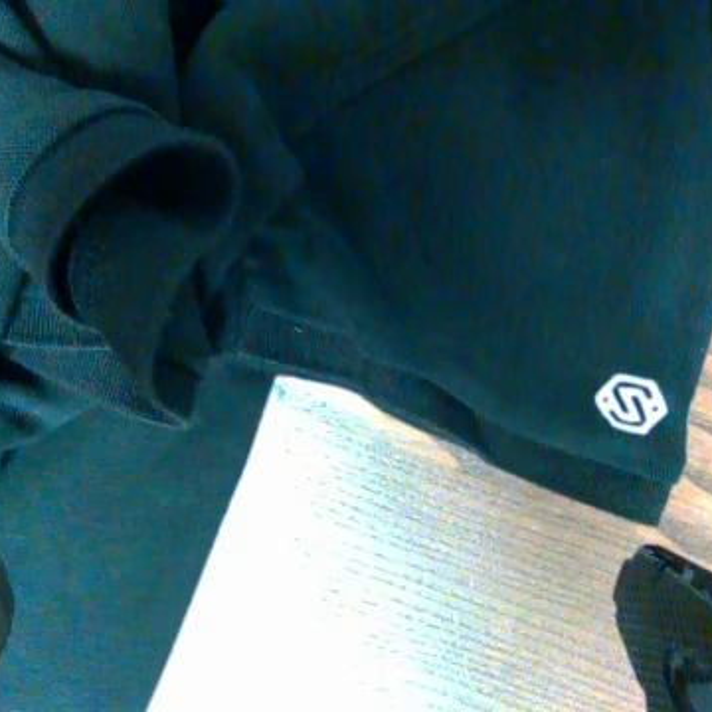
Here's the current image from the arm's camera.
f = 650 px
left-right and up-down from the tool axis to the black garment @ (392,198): Right: 0.9 inches / up: 1.3 inches.
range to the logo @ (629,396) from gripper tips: 5.2 inches.
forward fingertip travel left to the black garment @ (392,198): 4.2 inches.
